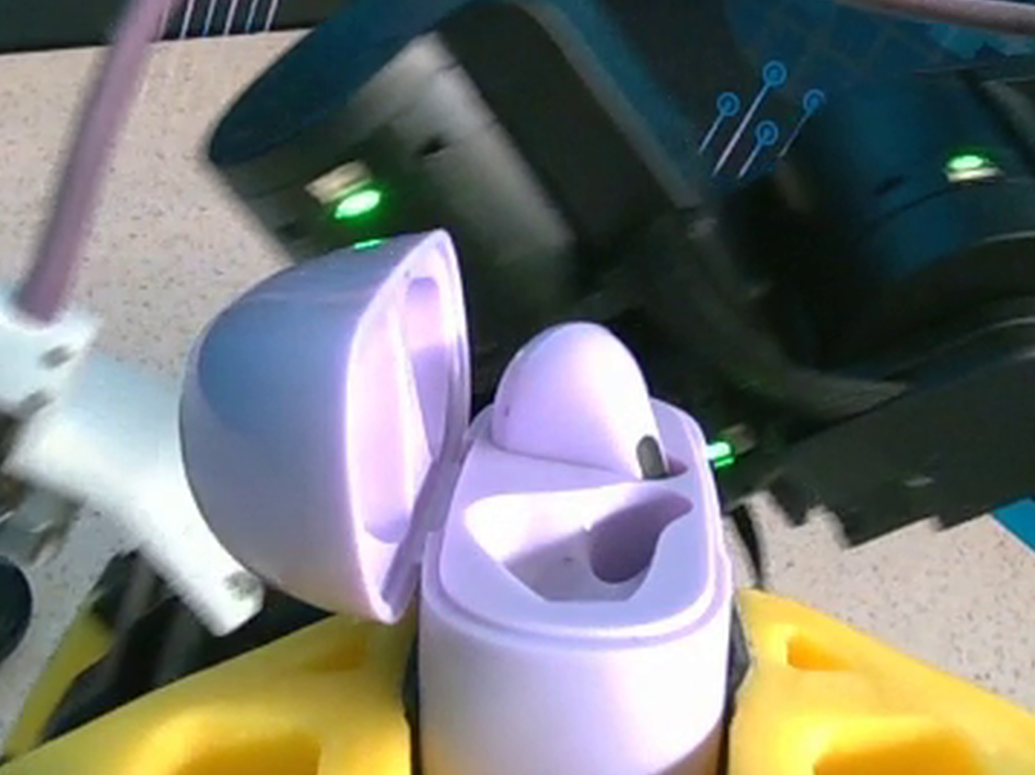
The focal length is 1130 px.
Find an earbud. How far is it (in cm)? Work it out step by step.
Position in the image: (570, 400)
Opposite edges: (505, 378), (652, 411)
Apparent size = √((652 − 505)² + (411 − 378)²) = 151 px
Actual size ≈ 1.2 cm
Depth = focal length × actual size / apparent size = 1130 × 1.2 / 151 = 9.0 cm
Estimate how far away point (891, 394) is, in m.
0.177
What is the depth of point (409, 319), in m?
0.087
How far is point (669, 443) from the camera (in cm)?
9.1
